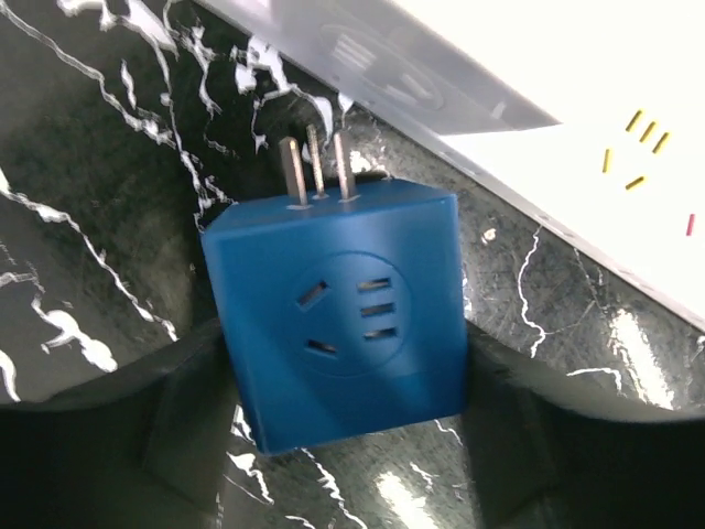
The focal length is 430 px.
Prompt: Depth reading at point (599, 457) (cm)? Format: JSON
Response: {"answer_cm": 6.3}

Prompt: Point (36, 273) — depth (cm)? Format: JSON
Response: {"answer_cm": 14.3}

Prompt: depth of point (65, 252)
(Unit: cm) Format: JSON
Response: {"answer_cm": 14.3}

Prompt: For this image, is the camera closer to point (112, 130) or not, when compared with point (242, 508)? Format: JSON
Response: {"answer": true}

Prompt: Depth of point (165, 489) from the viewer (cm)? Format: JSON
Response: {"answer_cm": 8.3}

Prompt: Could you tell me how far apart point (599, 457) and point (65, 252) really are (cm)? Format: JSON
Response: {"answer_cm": 15.9}

